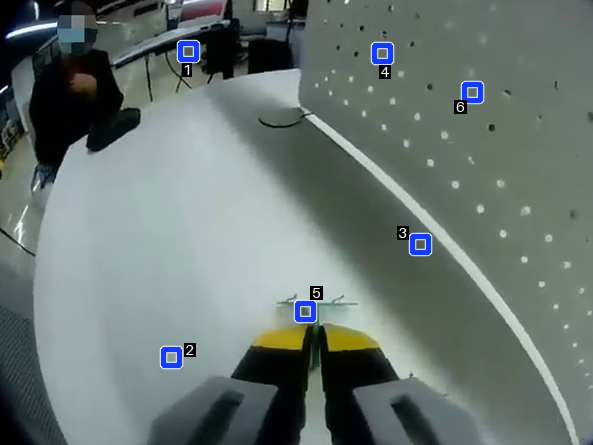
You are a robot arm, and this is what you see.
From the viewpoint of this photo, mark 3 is 16.2 cm away.
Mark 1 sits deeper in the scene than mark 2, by 259.3 cm.
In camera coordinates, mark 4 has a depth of 13.4 cm.
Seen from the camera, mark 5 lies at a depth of 13.0 cm.
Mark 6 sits 9.2 cm from the camera.
